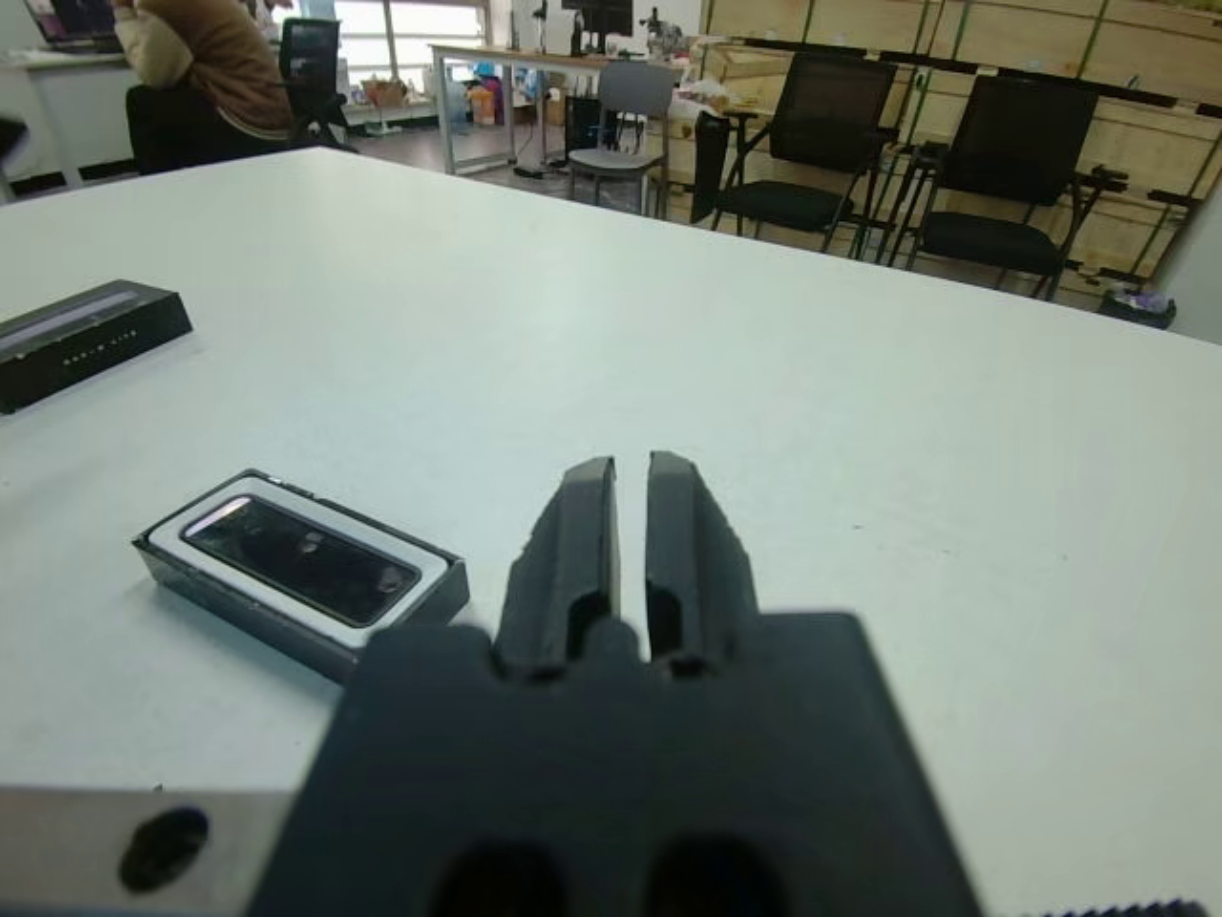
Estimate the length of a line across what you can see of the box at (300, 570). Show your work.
Actual size: about 5.3 cm
Edges: (265, 642), (335, 502)
Size in pixels = sqrt((335 - 265)^2 + (642 - 502)^2) = 157 px
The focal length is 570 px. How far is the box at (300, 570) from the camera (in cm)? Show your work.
Depth = focal length * actual size / size in pixels = 570 * 5.3 / 157 = 19.2 cm
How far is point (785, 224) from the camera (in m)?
2.056
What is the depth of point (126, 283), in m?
0.358
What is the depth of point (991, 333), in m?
0.459
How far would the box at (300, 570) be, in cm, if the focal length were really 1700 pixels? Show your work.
Depth = focal length * actual size / size in pixels = 1700 * 5.3 / 157 = 57.4 cm
